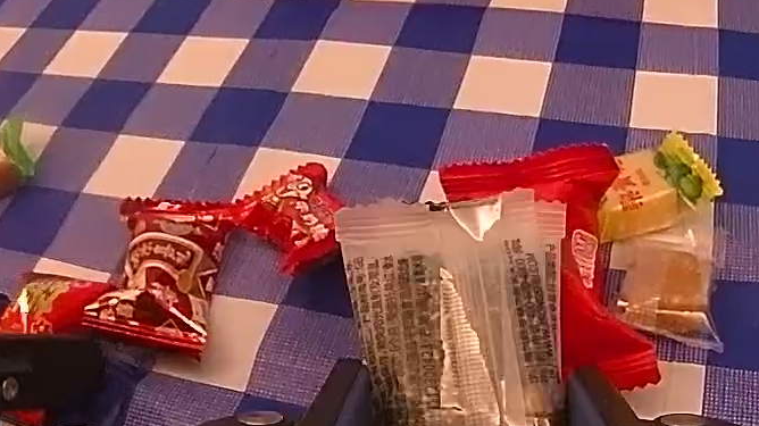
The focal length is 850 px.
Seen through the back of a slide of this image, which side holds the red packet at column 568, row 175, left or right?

Left

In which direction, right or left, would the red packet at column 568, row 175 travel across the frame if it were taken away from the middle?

Right

